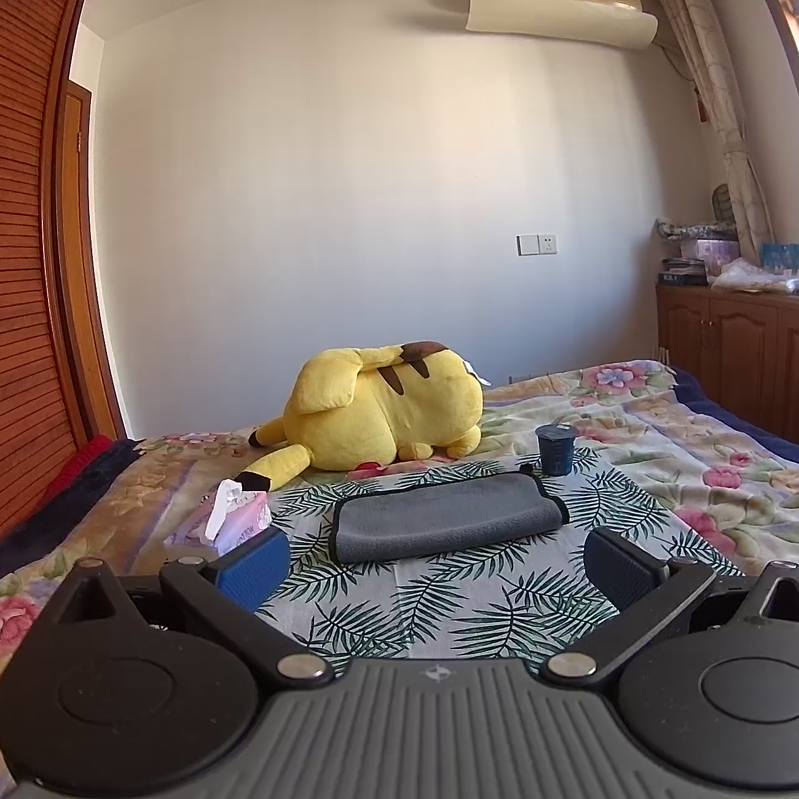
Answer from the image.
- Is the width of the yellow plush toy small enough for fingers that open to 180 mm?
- Nope
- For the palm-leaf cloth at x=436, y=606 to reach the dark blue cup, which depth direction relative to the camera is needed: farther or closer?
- Farther
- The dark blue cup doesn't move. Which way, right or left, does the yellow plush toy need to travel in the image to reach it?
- Right
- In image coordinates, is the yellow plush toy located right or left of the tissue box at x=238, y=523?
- Right
